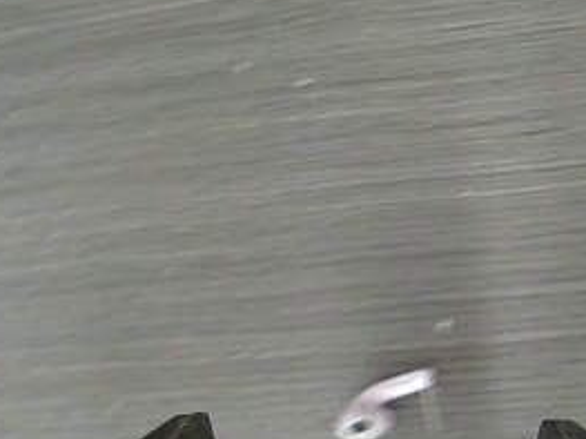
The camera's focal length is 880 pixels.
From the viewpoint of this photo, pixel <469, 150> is 273mm away.
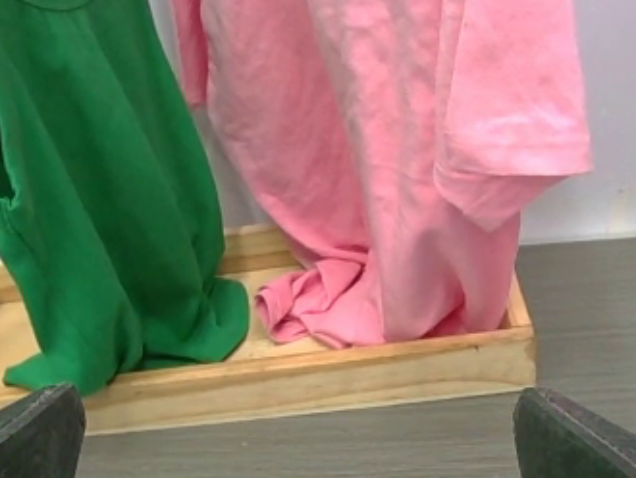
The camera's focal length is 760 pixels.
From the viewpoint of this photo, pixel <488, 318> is 580mm away.
